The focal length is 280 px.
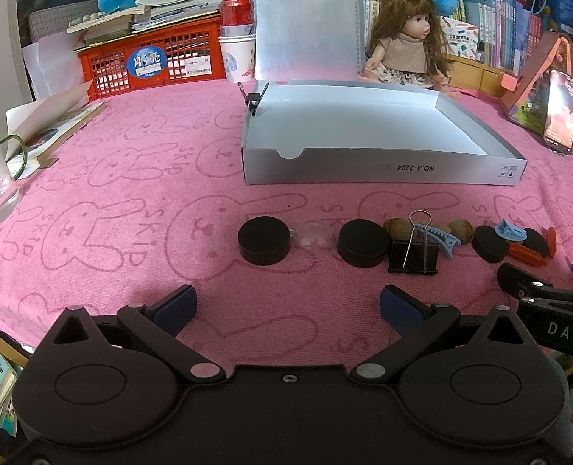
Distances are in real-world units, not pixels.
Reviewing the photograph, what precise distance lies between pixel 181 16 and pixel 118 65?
0.671ft

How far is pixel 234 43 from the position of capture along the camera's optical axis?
0.438 meters

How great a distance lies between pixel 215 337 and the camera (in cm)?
14.0

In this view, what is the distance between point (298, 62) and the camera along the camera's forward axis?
1.562ft

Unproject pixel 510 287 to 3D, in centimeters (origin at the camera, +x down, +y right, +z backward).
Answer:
(3.9, 14.9, -14.3)

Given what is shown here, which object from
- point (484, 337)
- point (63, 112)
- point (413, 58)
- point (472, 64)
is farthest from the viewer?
point (472, 64)

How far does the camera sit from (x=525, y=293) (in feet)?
0.405

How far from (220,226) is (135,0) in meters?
0.643

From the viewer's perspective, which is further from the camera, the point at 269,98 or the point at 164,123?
the point at 269,98

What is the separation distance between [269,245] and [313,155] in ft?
0.276

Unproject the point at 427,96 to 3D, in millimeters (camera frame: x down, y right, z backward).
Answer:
(-220, 231, -381)

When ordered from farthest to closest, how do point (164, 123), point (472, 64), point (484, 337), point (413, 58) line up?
point (472, 64)
point (413, 58)
point (164, 123)
point (484, 337)

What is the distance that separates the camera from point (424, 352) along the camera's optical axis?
67 mm

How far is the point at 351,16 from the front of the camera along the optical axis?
17.55 inches

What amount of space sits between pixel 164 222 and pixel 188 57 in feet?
1.614

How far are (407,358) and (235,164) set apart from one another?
230 millimetres

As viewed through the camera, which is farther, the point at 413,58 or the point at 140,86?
the point at 140,86

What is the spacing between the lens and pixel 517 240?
0.169 meters

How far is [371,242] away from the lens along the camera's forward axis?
17.3 centimetres

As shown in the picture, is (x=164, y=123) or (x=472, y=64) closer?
(x=164, y=123)

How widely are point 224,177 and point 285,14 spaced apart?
1.416ft

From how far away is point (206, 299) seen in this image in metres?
0.157

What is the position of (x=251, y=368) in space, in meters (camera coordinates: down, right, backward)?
(0.033, -0.009, -0.063)
